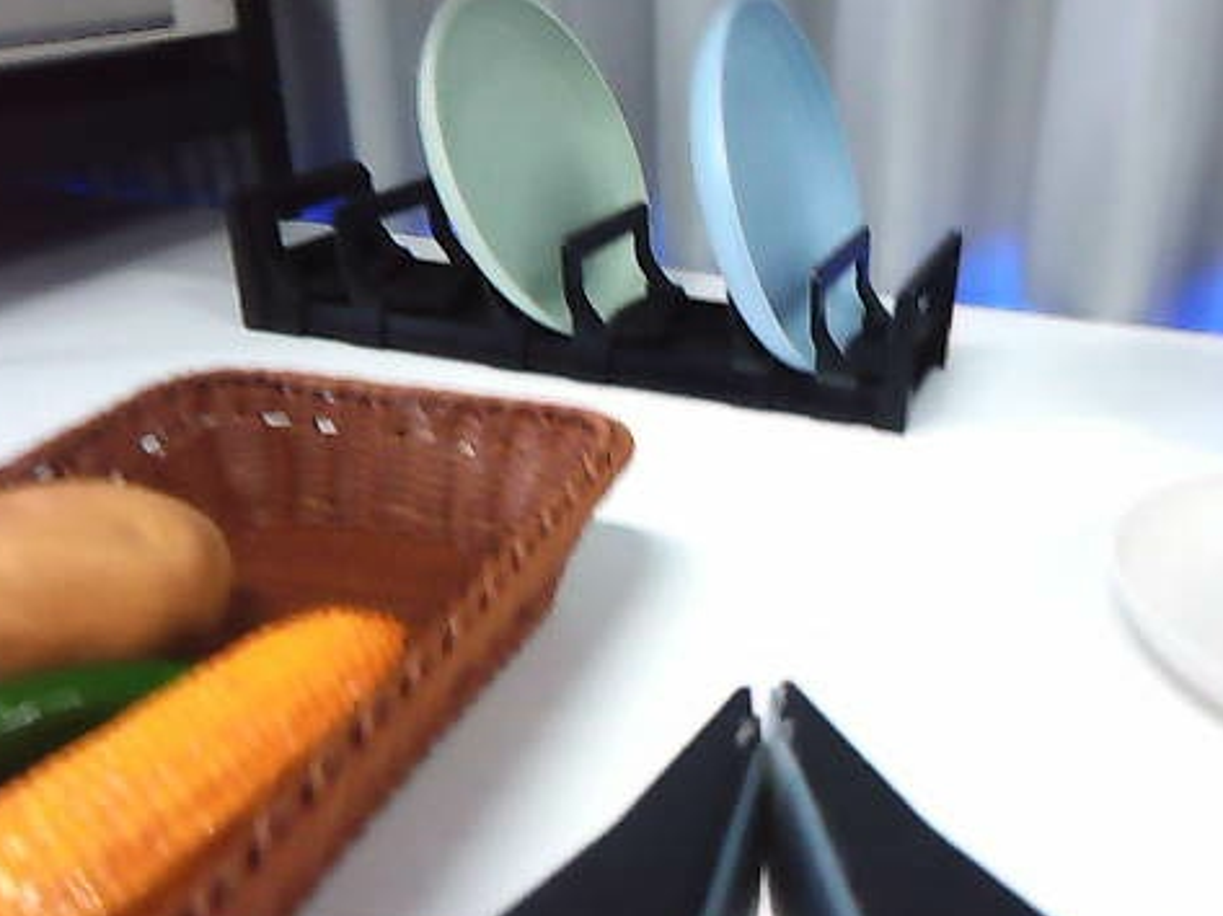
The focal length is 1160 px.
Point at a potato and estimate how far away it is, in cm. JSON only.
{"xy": [55, 573], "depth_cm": 32.8}
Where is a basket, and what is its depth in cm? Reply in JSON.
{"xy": [433, 508], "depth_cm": 46.6}
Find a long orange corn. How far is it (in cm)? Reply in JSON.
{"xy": [60, 855], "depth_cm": 24.9}
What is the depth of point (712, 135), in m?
0.547
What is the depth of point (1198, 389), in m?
0.694
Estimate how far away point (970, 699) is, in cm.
40.9
